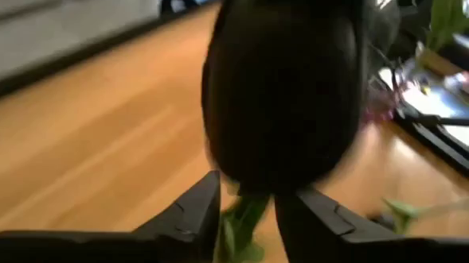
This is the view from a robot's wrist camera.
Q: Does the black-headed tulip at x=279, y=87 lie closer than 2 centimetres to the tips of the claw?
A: No
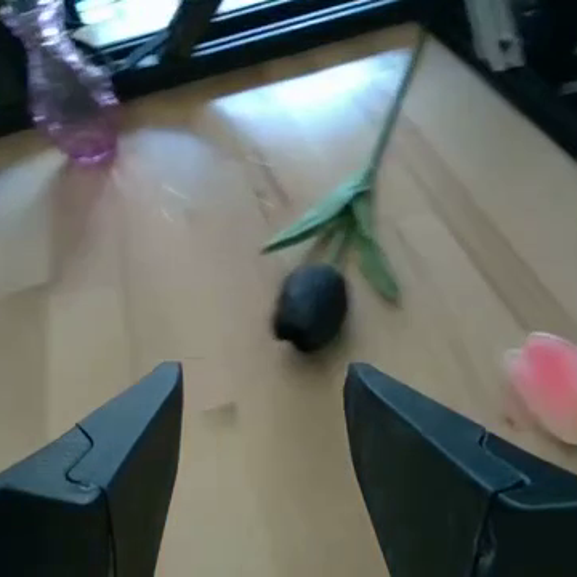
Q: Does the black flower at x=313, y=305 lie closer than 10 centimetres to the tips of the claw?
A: No
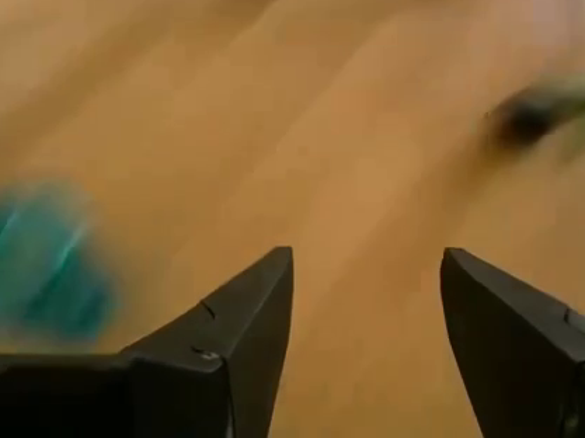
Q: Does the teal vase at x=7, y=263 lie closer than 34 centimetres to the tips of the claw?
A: Yes
